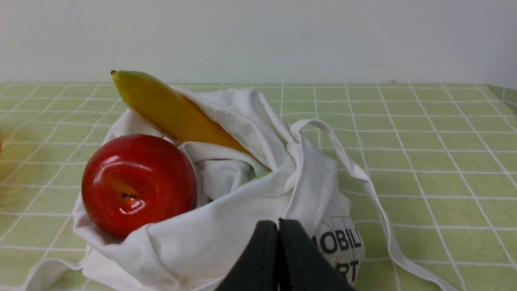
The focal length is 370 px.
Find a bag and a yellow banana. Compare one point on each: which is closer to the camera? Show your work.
Bag: pixel (226, 230), depth ≈ 23.0 cm
Yellow banana: pixel (173, 111), depth ≈ 28.3 cm
Comparison: 23.0 < 28.3
Answer: bag
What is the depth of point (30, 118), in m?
0.451
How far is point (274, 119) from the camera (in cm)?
30.9
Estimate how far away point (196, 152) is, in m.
0.298
